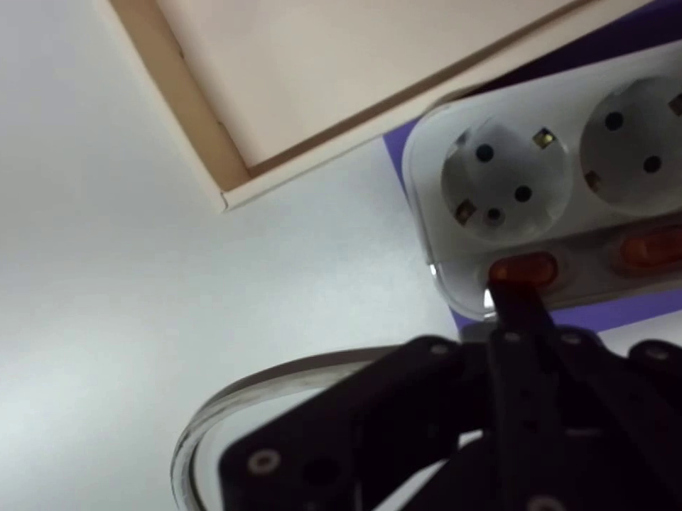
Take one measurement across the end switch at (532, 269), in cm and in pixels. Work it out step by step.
Actual span: about 2.0 cm
Edges: (496, 261), (558, 275)
Apparent span = sqrt((558 - 496)^2 + (275 - 261)^2) = 64 px
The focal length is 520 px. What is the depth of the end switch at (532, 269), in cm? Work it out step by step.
Distance from the camera = focal length * actual span / apparent span = 520 * 2.0 / 64 = 16.2 cm
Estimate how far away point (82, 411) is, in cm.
25.9
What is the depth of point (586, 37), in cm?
17.4
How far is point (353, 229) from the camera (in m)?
0.213
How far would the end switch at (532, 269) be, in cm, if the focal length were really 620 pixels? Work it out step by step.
Distance from the camera = focal length * actual span / apparent span = 620 * 2.0 / 64 = 19.4 cm
